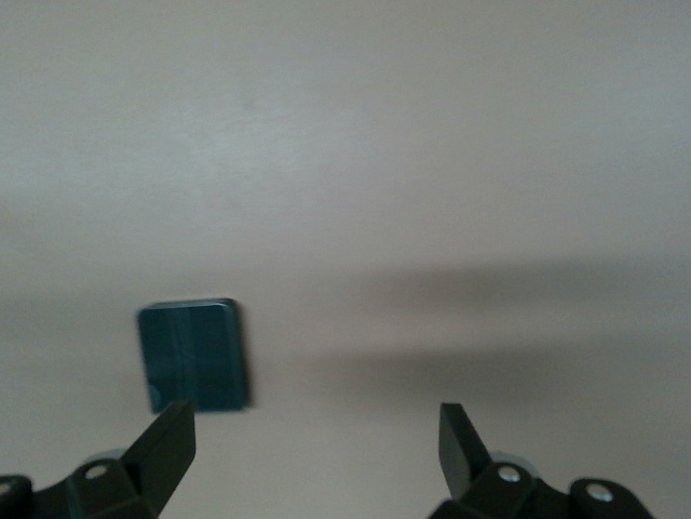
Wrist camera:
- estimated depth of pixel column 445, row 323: 29.5cm
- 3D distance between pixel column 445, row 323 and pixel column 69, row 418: 30.1cm
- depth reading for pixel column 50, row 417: 32.8cm
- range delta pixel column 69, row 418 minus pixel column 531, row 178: 4.8cm
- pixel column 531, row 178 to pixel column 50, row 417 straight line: 40.5cm
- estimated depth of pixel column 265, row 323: 30.5cm
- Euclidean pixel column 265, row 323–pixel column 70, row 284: 15.3cm
